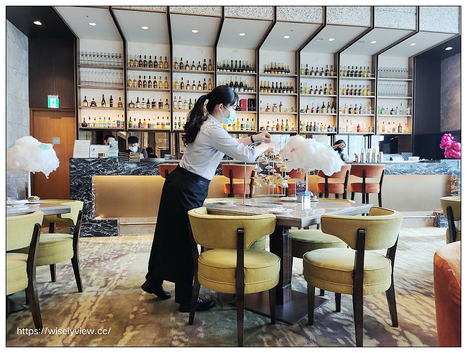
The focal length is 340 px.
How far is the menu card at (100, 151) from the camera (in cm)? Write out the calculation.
Opposite edges: (89, 149), (109, 149)
Real size ~ 28.9 cm
Size in the image = 109 - 89 = 20 px
Distance from the camera = focal length * real size / size in the image = 340 * 28.9 / 20 = 491.3 cm
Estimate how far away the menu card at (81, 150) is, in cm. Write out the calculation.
Opposite edges: (81, 139), (81, 158)
Real size ~ 27.0 cm
Size in the image = 158 - 139 = 19 px
Distance from the camera = focal length * real size / size in the image = 340 * 27.0 / 19 = 483.2 cm
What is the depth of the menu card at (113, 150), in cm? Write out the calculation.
Opposite edges: (114, 140), (113, 158)
Real size ~ 25.7 cm
Size in the image = sqrt((114 - 113)**2 + (158 - 140)**2) = 18 px
Distance from the camera = focal length * real size / size in the image = 340 * 25.7 / 18 = 485.4 cm
